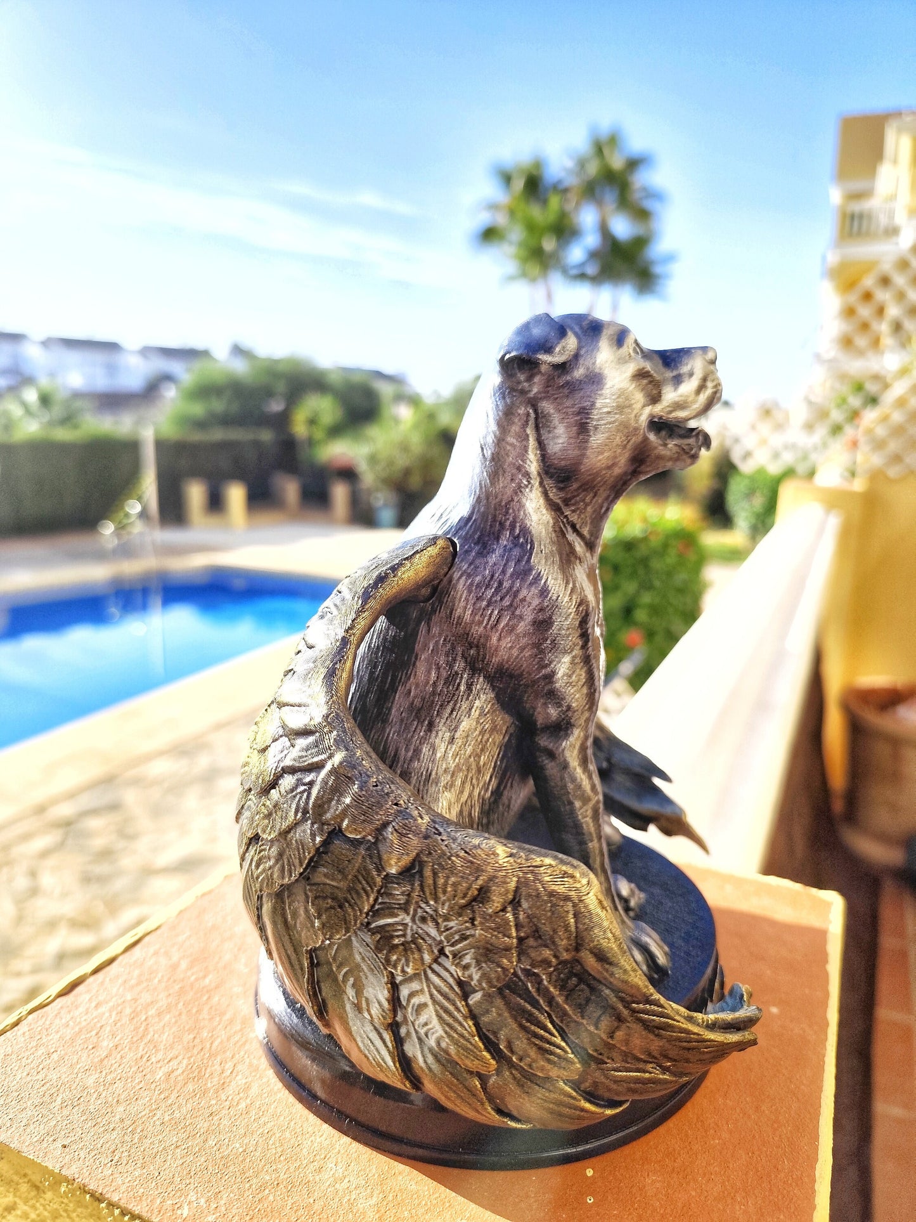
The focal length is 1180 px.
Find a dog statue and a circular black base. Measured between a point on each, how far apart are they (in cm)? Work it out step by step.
Dog statue: at (470, 754), depth ≈ 24.3 cm
Circular black base: at (453, 1131), depth ≈ 24.7 cm
Difference in the image plane ≈ 7.9 cm
Depth difference = 24.7 − 24.3 = 0.4 cm
Total distance = √(difference in the image plane² + depth difference²) = √(7.9² + 0.4²) = 7.9 cm
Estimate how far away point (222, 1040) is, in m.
0.286
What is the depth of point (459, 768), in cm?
24.2
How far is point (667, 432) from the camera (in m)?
0.245
